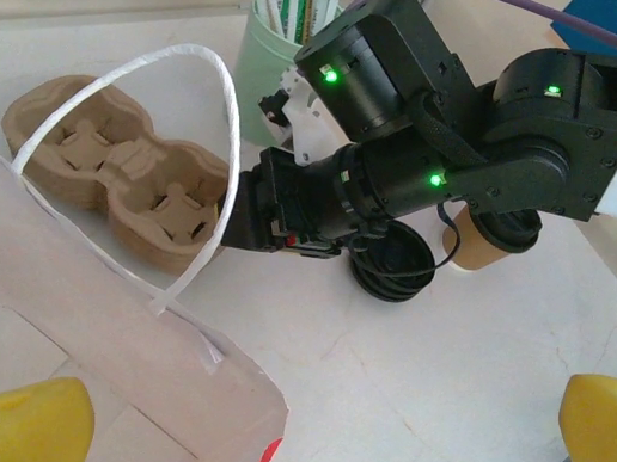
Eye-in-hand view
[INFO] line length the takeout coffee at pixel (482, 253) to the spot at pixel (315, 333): 213 millimetres
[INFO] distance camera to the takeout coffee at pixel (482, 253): 532 millimetres
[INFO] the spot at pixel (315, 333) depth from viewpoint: 482 millimetres
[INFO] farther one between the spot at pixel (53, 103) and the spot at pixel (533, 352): The spot at pixel (533, 352)
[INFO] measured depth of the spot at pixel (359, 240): 366 millimetres
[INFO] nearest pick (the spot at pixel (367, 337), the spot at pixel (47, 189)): The spot at pixel (47, 189)
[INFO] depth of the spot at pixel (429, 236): 593 millimetres
